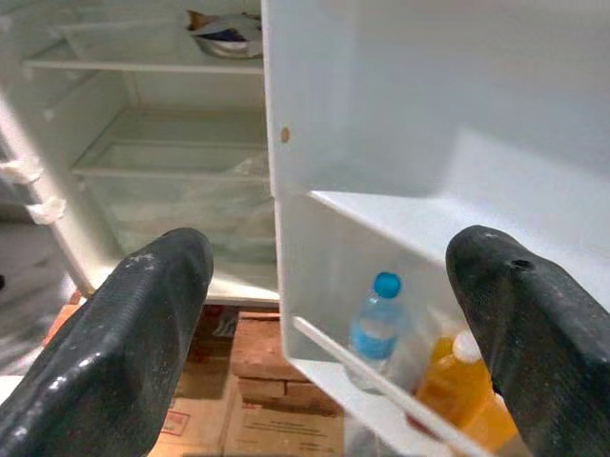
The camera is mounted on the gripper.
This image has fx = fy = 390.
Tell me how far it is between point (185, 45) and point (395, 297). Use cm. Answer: Approximately 44.9 centimetres.
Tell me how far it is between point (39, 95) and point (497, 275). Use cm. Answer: Approximately 68.7 centimetres.
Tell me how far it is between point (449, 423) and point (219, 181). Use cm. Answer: Approximately 48.1 centimetres.
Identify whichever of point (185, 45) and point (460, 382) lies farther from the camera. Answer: Point (185, 45).
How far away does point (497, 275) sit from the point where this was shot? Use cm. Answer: Approximately 7.9 centimetres.
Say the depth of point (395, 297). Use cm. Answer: Approximately 46.8 centimetres.
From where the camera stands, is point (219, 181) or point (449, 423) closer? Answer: Point (449, 423).
